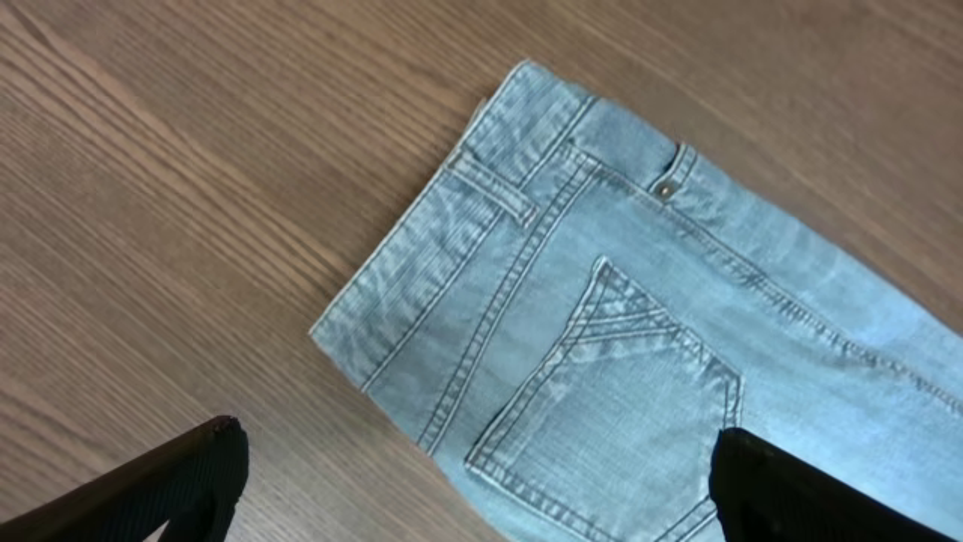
finger-to-denim at (593,310) gap (millimeters):
206
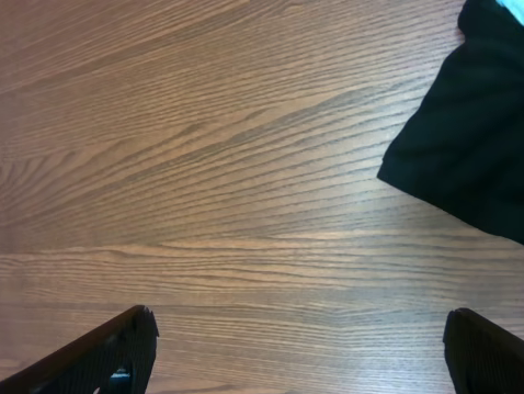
finger-to-black garment at (469,157) gap (millimeters):
220
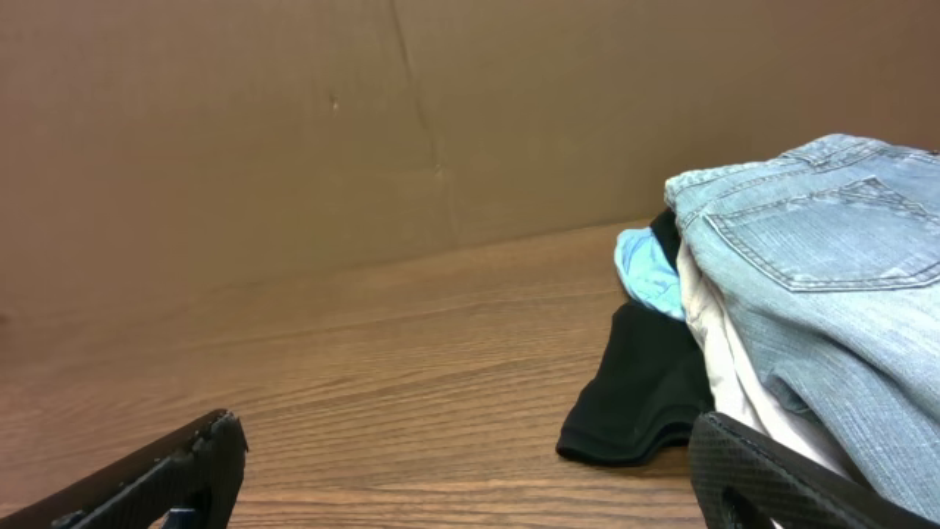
finger-to-denim at (811,225) gap (millimeters):
344
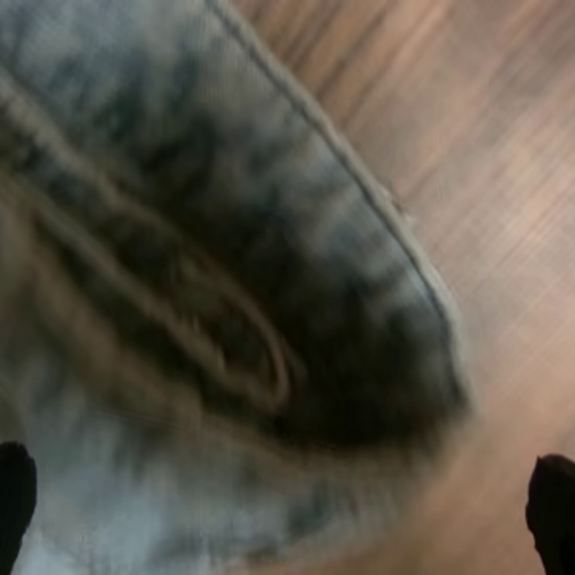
finger-to-denim at (104,273) gap (millimeters):
84
